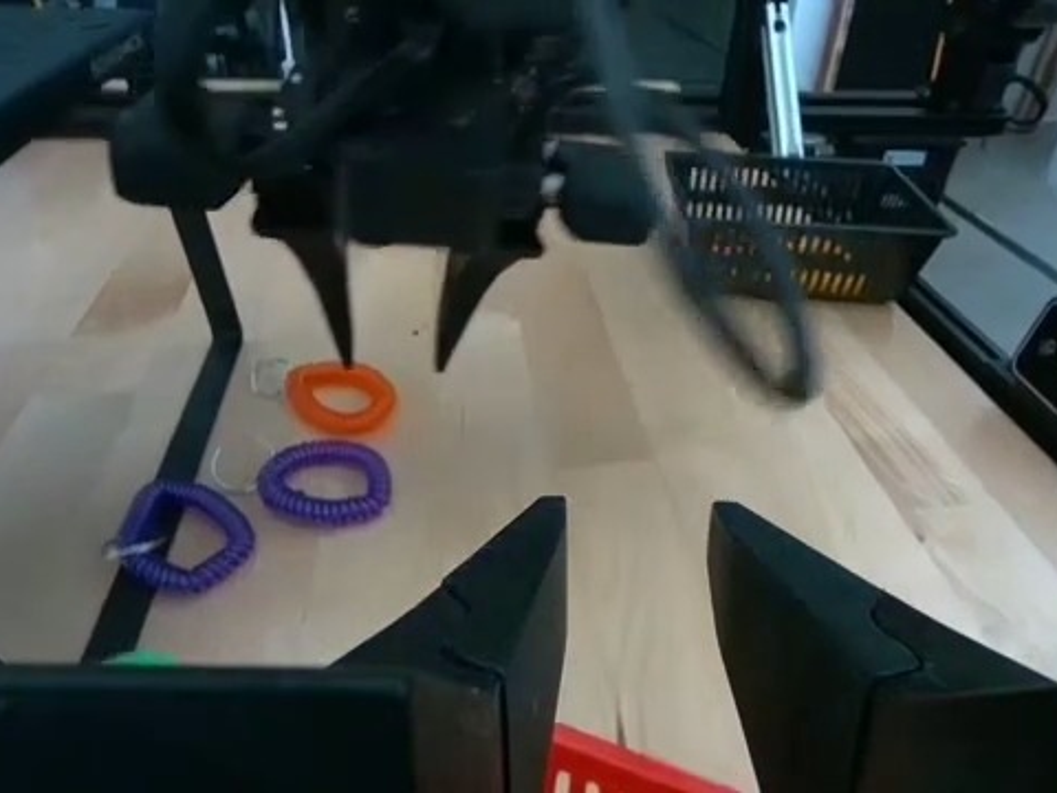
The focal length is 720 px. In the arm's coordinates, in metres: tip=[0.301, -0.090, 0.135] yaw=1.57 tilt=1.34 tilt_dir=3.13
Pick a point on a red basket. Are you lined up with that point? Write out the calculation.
Red basket: pixel (586, 752)
Going straight down, the gripper lands at: (589, 780)
Error right in the image ≈ -0.001 m
Error up in the image ≈ 0.006 m
Image right, in the arm's axes = (cos(yaw), sin(yaw)) = (cos(1.57), sin(1.57)) = (0.001, 1.000)
Image up, in the arm's axes = (-sin(yaw), cos(yaw)) = (-1.000, 0.001)
Move = error right * image right + error up * image up = -0.001 * (0.001, 1.000) + 0.006 * (-1.000, 0.001) = (-0.006, -0.001) m
New position = tip + move = (0.301, -0.090) + (-0.006, -0.001) = (0.295, -0.091) m
Length of the move = sqrt((-0.006)^2 + (-0.001)^2) = 0.006 m
Lined up (within 0.02 m)? 0.006 < 0.02, so yes
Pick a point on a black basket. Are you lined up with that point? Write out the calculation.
Black basket: pixel (879, 243)
Going straight down, the gripper lands at: (589, 780)
Error right in the image ≈ 0.168 m
Error up in the image ≈ 0.303 m
Image right, in the arm's axes = (cos(yaw), sin(yaw)) = (cos(1.57), sin(1.57)) = (0.001, 1.000)
Image up, in the arm's axes = (-sin(yaw), cos(yaw)) = (-1.000, 0.001)
Move = error right * image right + error up * image up = 0.168 * (0.001, 1.000) + 0.303 * (-1.000, 0.001) = (-0.303, 0.168) m
New position = tip + move = (0.301, -0.090) + (-0.303, 0.168) = (-0.002, 0.078) m
Length of the move = sqrt((-0.303)^2 + 0.168^2) = 0.346 m
Lined up (within 0.02 m)? 0.346 >= 0.02, so no
